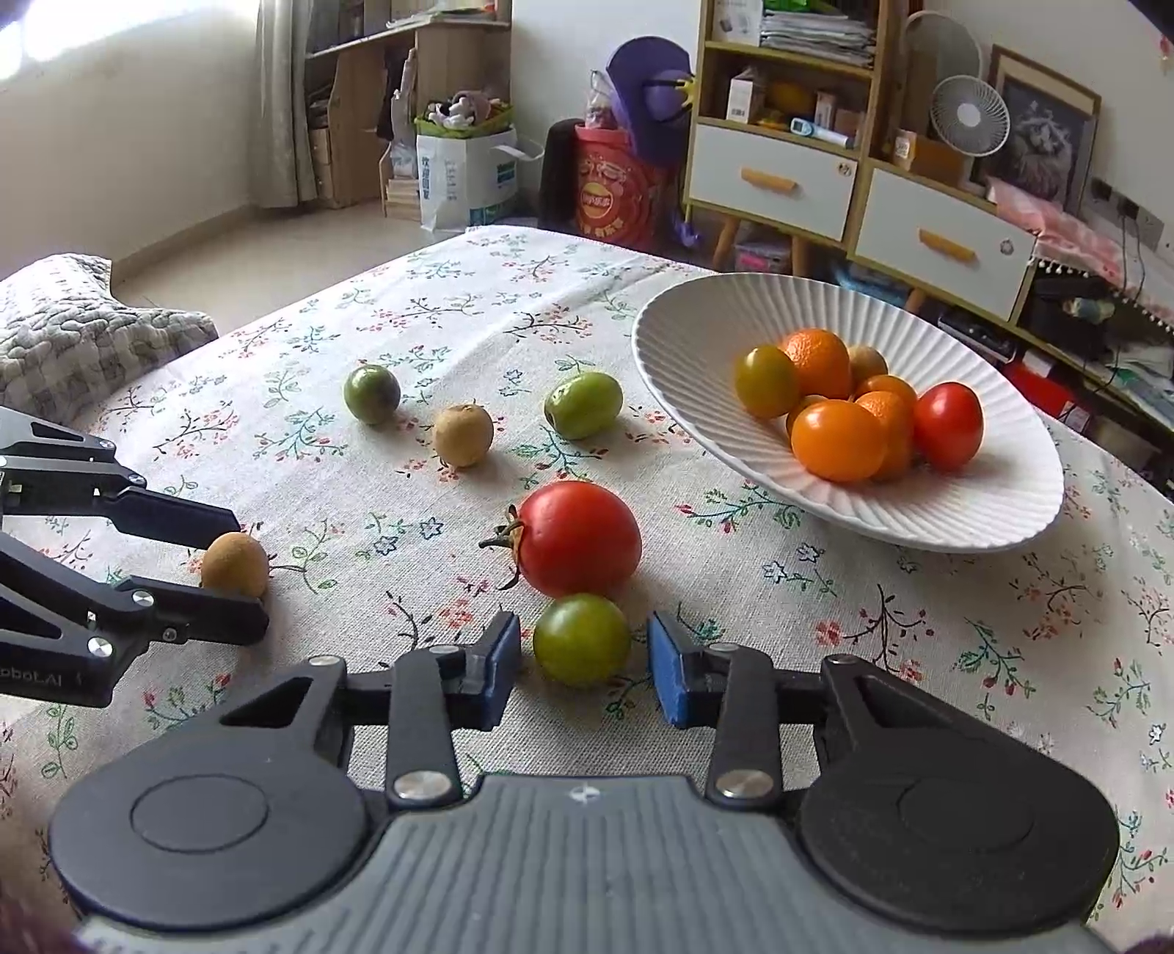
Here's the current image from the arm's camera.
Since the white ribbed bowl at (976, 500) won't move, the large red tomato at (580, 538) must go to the right in the image to meet it.
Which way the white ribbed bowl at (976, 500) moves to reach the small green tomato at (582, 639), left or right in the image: left.
